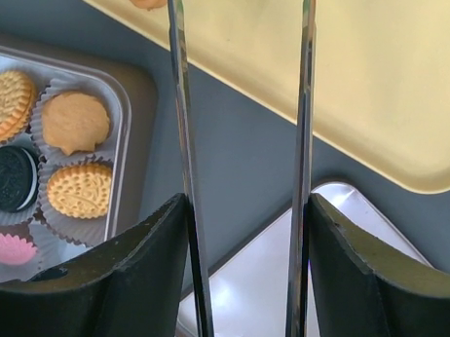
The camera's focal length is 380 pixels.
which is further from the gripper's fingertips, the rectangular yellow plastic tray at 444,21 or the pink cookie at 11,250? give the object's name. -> the pink cookie
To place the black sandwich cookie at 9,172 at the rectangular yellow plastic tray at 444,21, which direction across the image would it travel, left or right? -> right
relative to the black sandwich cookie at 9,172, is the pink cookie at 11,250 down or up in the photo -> down
